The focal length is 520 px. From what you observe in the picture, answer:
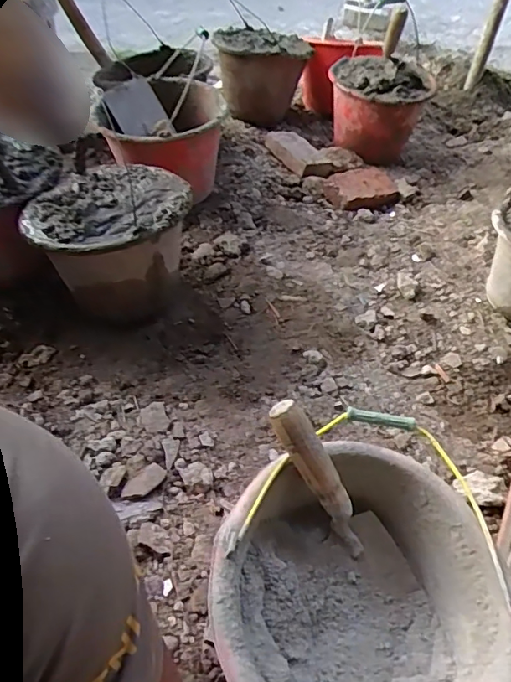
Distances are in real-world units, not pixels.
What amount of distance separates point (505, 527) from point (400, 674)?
0.931 ft

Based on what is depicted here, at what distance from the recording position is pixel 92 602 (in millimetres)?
228

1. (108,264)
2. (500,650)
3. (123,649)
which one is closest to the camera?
(123,649)

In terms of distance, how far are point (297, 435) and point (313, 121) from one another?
4.420ft

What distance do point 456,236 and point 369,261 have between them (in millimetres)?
237

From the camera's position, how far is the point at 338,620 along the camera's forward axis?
21.08 inches

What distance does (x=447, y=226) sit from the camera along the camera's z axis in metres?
1.219

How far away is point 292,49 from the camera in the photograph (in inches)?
58.34

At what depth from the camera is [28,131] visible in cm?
129.3

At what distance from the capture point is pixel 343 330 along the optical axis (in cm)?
97.4

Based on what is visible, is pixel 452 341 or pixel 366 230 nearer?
pixel 452 341

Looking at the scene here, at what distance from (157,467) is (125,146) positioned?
0.642 meters

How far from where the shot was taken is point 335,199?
1.256 metres

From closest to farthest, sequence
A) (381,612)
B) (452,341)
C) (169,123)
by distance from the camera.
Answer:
(381,612)
(452,341)
(169,123)

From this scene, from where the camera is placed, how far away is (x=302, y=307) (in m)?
1.011

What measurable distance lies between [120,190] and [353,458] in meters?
0.594

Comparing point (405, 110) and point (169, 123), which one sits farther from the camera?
point (405, 110)

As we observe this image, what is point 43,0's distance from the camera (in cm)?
124.6

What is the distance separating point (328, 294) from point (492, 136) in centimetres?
110.6

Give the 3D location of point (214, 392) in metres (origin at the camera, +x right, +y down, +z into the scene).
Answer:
(-0.067, 0.085, 0.851)

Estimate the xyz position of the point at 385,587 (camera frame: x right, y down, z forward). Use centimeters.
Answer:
(14.6, 27.6, 57.7)

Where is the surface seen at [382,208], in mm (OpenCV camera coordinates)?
(316, -330, 1284)
